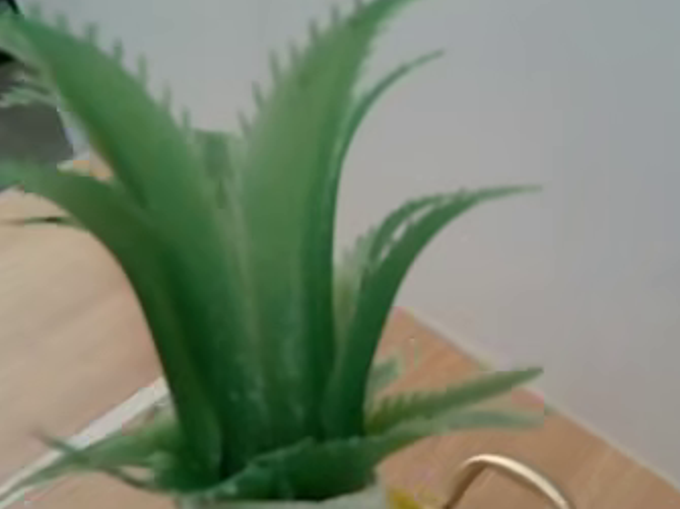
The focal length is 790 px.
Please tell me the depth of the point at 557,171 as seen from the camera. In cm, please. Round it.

About 34 cm from the camera.

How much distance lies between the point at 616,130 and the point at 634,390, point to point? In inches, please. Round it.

The distance is about 5 in.

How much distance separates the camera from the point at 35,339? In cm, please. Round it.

Depth: 47 cm.

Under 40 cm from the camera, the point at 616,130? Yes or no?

yes

